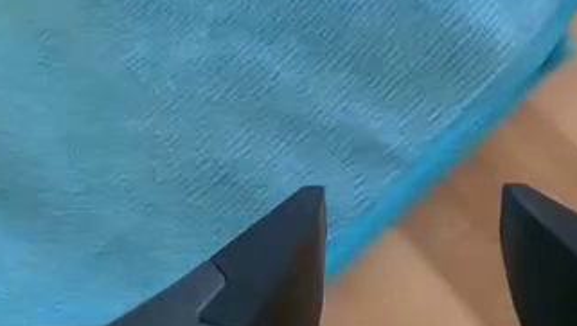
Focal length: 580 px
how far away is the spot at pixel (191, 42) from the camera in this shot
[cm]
17.2 cm.
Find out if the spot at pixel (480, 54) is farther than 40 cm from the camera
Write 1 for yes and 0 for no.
0
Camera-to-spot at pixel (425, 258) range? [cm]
16.0 cm.
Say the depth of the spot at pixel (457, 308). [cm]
15.8 cm.
